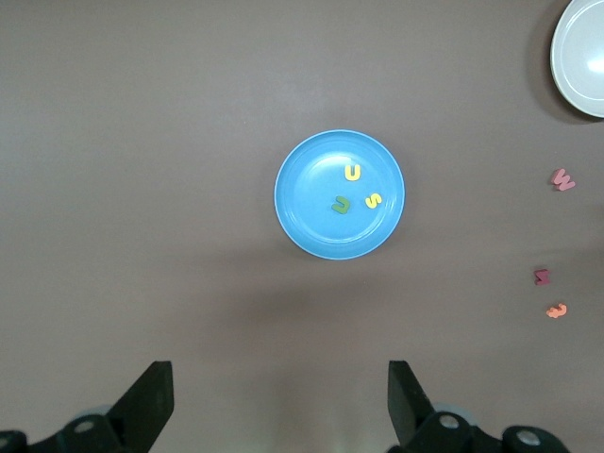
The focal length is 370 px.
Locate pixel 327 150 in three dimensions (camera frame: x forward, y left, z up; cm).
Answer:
(55.7, -3.4, 12.2)

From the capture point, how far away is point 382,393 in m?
0.644

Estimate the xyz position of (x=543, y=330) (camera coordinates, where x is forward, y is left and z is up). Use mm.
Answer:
(626, -411, -173)

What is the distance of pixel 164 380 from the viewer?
14.2 centimetres

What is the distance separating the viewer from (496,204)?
1.918 ft

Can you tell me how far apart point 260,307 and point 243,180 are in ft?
0.693

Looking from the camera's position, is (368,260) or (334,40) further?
(368,260)

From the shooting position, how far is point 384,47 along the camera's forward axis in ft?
1.770

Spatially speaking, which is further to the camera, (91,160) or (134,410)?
(91,160)

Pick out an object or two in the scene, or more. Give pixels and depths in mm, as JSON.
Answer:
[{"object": "olive letter", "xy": [340, 204], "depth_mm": 574}]

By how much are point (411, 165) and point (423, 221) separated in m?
0.092

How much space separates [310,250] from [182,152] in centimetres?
25.1

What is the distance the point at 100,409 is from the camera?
645mm

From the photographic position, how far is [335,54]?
541mm

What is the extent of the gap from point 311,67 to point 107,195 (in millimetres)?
376

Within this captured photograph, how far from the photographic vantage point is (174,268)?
599mm

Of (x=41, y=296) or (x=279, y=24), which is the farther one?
(x=41, y=296)

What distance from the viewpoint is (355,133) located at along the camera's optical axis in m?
0.534
